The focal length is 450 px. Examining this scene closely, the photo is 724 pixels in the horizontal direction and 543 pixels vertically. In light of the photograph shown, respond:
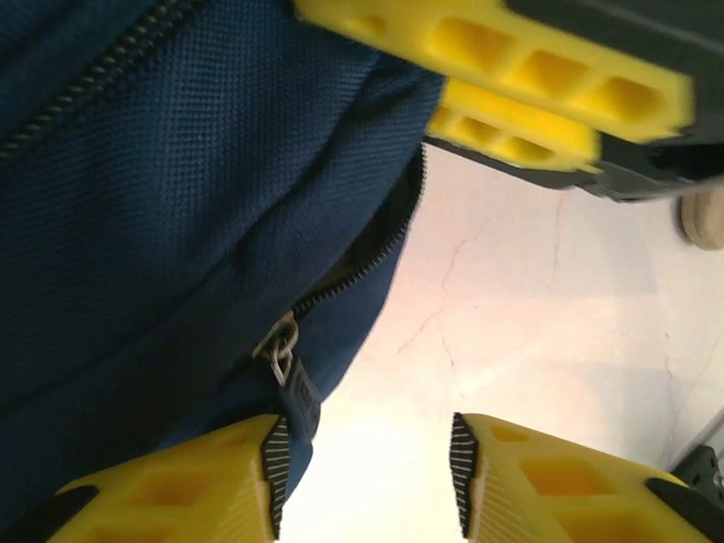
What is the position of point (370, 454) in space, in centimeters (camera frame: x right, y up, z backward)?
(0.5, -10.7, -25.9)

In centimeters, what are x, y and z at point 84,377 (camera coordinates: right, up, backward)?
(-4.8, -1.9, -7.7)

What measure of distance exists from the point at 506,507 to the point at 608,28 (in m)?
0.061

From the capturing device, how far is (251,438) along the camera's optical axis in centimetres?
7.9

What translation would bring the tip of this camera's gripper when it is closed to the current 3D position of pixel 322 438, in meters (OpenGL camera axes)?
(-0.023, -0.058, -0.151)

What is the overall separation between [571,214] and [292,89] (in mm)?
353

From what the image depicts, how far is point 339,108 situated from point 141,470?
0.066m

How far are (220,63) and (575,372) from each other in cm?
36.6

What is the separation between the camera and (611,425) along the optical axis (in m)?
0.375

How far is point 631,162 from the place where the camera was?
0.266ft

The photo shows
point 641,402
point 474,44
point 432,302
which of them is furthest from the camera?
point 641,402

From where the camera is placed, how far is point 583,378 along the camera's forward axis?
361mm

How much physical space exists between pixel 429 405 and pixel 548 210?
186 mm

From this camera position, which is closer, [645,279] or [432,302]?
[432,302]

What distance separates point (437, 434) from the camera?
0.284 metres

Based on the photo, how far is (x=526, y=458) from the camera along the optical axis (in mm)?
71

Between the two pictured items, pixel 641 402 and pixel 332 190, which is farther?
pixel 641 402

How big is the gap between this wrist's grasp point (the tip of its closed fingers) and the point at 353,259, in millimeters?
39

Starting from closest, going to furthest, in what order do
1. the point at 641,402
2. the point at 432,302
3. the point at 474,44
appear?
the point at 474,44, the point at 432,302, the point at 641,402

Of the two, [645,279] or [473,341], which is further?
[645,279]

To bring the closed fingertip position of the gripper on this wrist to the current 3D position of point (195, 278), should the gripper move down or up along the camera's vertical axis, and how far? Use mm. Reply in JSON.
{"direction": "up", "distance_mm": 34}

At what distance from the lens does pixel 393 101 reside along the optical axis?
3.05 inches

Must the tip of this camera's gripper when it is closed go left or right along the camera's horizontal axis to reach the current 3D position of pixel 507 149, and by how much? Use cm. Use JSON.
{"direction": "right", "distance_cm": 2.8}

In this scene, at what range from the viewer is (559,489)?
7.1cm

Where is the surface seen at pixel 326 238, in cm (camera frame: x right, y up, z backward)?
(-0.7, 0.6, -8.3)

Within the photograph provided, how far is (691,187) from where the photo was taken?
83 millimetres
